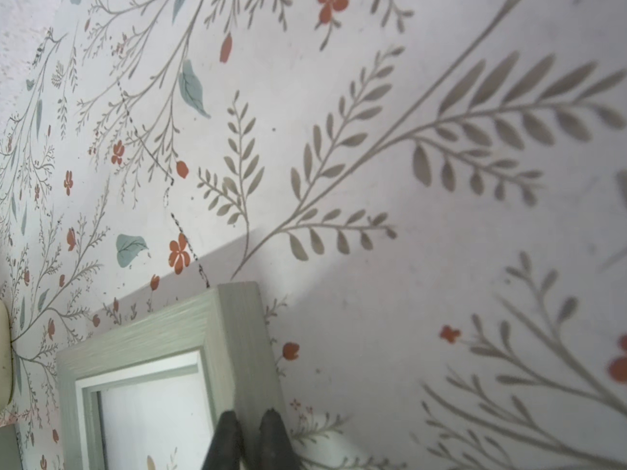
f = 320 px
Question: Please compute the straight-line distance between the surface at (30, 196) and the surface at (299, 337).
Answer: Around 300 millimetres.

Question: Which has the larger depth value, the surface at (32, 178) or the surface at (317, 226)?
Answer: The surface at (32, 178).

Question: How far is the surface at (111, 68) from me, looking through this camera?
Answer: Around 184 millimetres.

Question: Report the depth value at the surface at (30, 196).
Answer: Around 254 millimetres.

Question: The surface at (299, 337) nearer to the lens than the surface at (129, 171)?
Answer: Yes.

Question: Using depth, how far is the surface at (317, 226) from the surface at (377, 250)?
Answer: Around 20 millimetres.

Question: please estimate depth for the surface at (377, 250)
Answer: Around 97 millimetres.

Question: How far is it from the surface at (129, 171) over to the surface at (32, 178)?
Answer: Around 176 millimetres.

